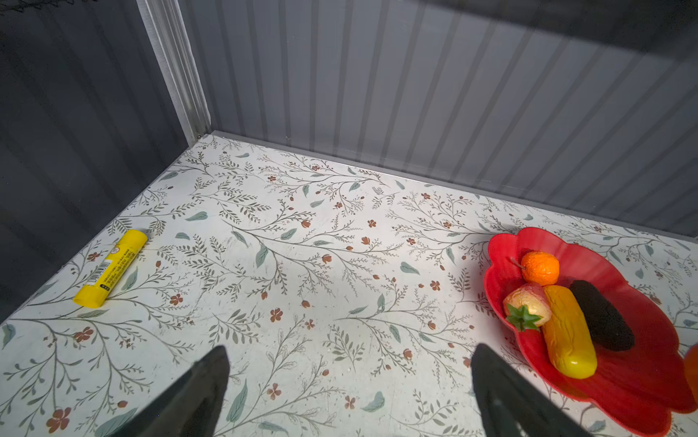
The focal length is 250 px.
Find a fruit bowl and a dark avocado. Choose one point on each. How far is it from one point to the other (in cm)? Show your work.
Fruit bowl: pixel (636, 387), depth ≈ 29.7 cm
Dark avocado: pixel (609, 330), depth ≈ 31.5 cm
Gap across the image ≈ 5.9 cm
Depth gap = 31.5 - 29.7 = 1.8 cm
Straight-line distance = sqrt(gap across the image^2 + depth gap^2) = sqrt(5.9^2 + 1.8^2) = 6.2 cm
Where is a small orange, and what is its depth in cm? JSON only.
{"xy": [539, 263], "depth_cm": 36.8}
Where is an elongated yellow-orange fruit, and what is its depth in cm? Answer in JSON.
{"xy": [565, 331], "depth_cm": 31.2}
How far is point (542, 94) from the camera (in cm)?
43.1
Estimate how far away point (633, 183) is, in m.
0.509
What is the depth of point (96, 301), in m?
0.289
